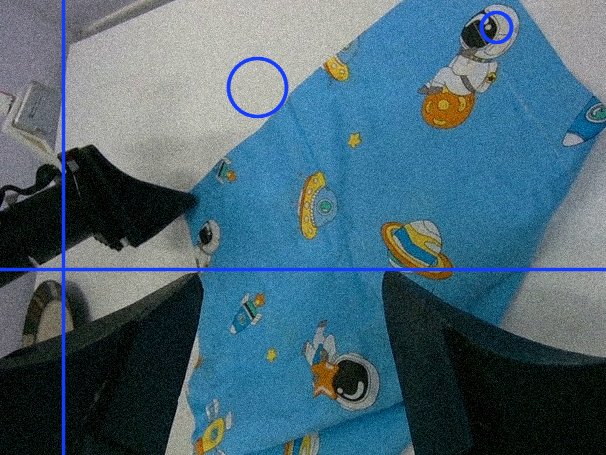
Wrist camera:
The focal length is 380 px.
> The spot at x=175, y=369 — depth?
Approximately 11.8 centimetres
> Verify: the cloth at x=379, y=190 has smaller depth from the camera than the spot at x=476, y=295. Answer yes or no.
No
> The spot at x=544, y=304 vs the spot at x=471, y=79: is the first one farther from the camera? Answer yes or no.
No
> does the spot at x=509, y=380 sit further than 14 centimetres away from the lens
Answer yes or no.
No
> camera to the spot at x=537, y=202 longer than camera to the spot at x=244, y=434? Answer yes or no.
No
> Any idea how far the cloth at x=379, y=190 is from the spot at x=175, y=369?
Approximately 20.6 centimetres
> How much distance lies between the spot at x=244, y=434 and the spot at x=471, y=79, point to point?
Approximately 34.8 centimetres
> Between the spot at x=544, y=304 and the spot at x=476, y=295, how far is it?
Approximately 3.7 centimetres
